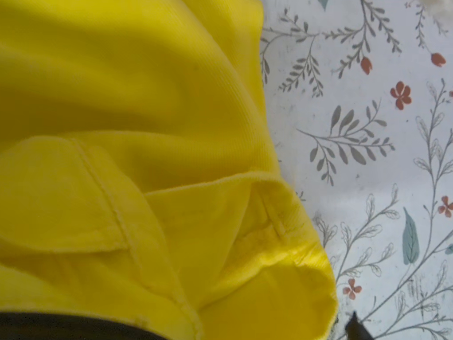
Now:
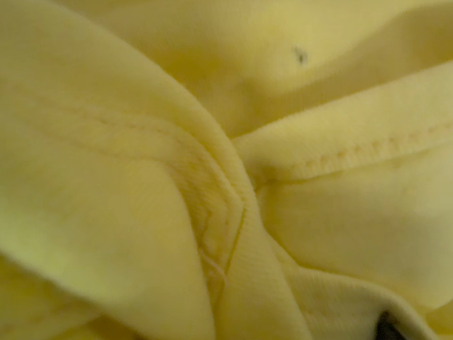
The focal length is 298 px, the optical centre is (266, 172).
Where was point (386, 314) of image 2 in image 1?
moved
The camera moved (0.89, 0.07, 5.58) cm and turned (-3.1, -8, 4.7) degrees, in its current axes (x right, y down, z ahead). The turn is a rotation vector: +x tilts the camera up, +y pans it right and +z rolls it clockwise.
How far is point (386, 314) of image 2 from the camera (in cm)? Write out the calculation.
Match in image 1: it moved, so can't triangulate
Depth ≈ 8.4 cm
